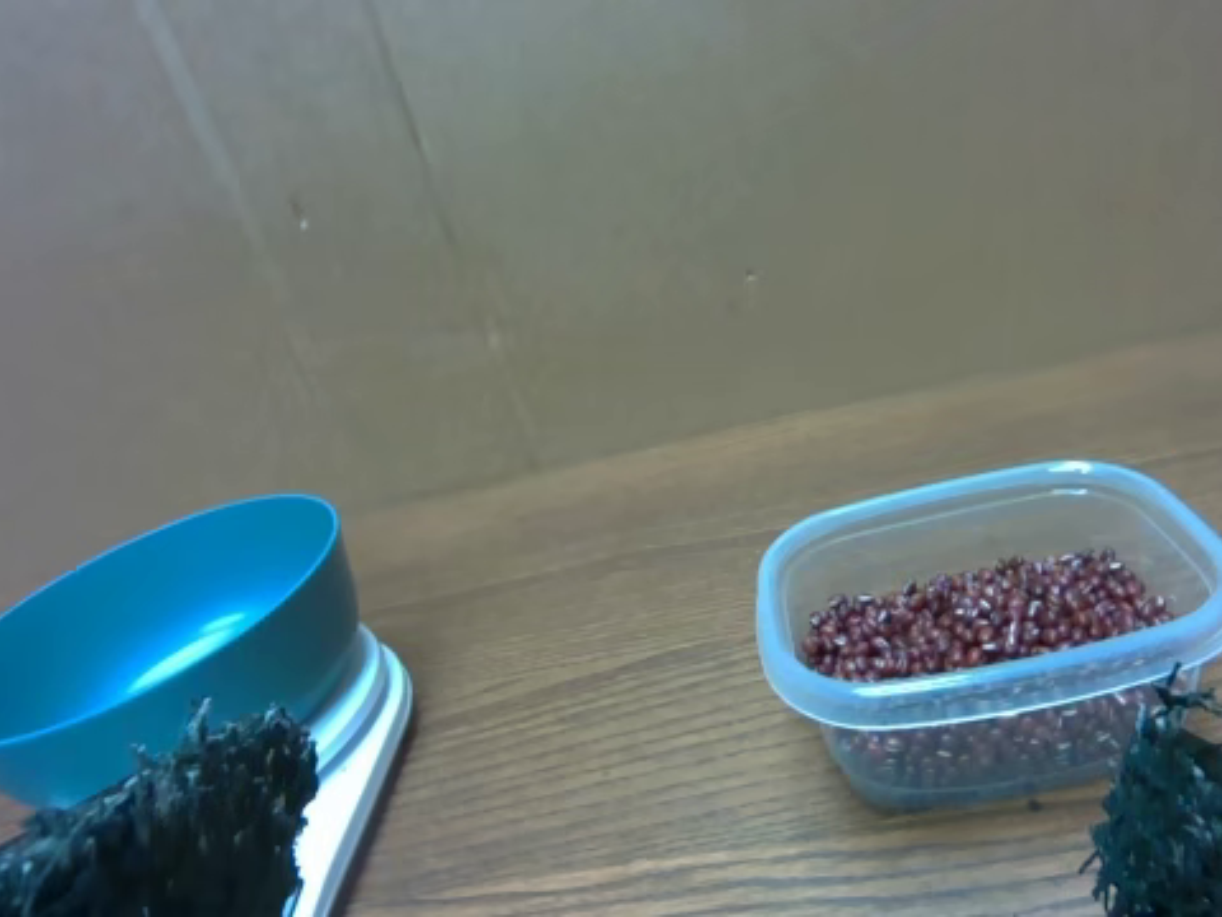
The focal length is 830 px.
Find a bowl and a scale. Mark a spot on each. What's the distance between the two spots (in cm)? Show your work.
Bowl: at (1014, 727), depth ≈ 26.1 cm
Scale: at (357, 724), depth ≈ 36.3 cm
Difference across the image ≈ 25.5 cm
Depth difference = 36.3 − 26.1 = 10.2 cm
Total distance = √(difference across the image² + depth difference²) = √(25.5² + 10.2²) = 27.5 cm
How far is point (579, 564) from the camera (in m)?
0.507
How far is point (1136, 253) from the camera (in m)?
0.578
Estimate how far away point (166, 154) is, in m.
0.547
